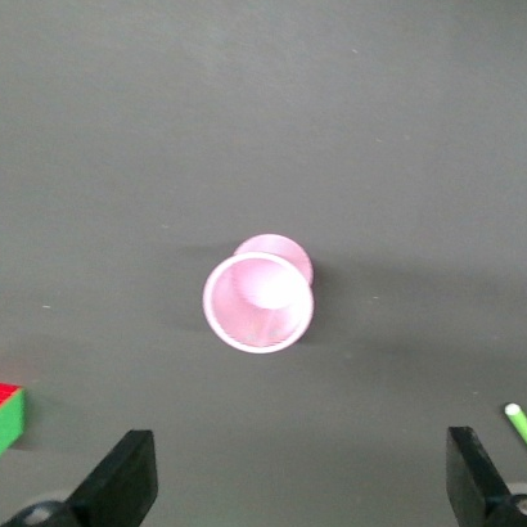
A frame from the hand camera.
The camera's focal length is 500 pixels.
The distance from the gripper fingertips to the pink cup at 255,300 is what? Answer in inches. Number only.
13.8
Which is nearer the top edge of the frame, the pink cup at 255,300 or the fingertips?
the pink cup at 255,300
